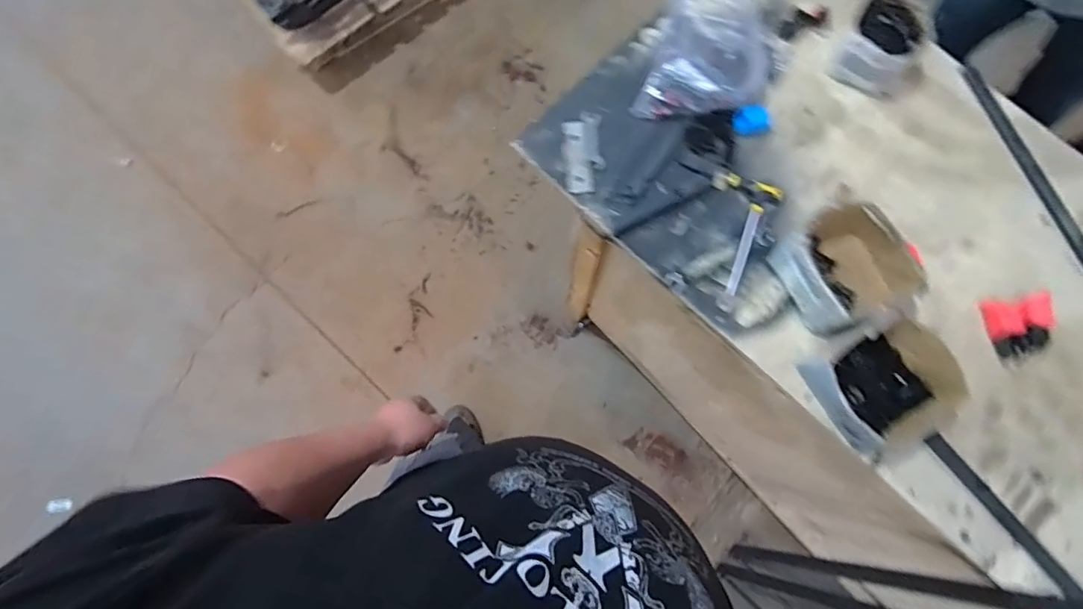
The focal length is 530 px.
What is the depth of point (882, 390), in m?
0.67
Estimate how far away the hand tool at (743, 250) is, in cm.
78.8
